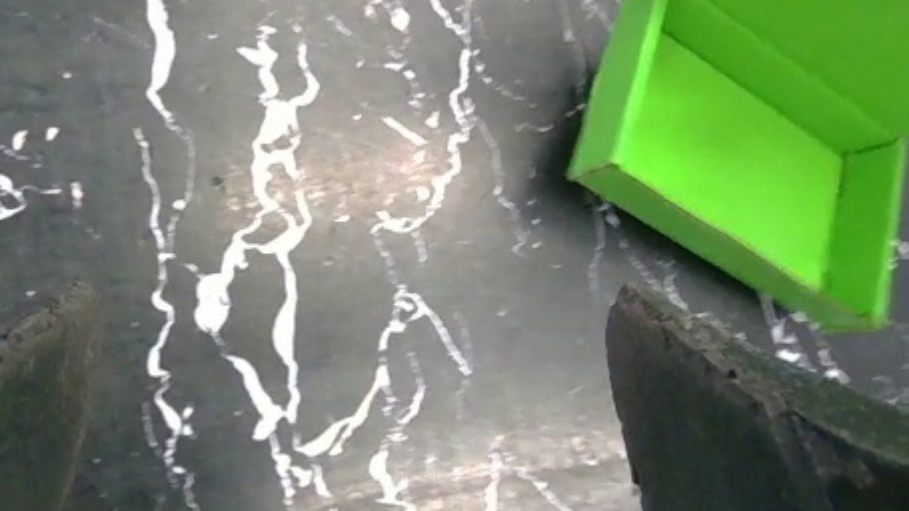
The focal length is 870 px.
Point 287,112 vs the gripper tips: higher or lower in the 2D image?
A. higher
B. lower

A. higher

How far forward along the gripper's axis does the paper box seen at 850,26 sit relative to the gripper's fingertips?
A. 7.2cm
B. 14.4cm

B. 14.4cm

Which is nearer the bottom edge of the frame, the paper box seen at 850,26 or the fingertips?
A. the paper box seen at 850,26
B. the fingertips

B. the fingertips

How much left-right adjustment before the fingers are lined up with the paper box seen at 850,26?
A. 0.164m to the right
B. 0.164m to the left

A. 0.164m to the right

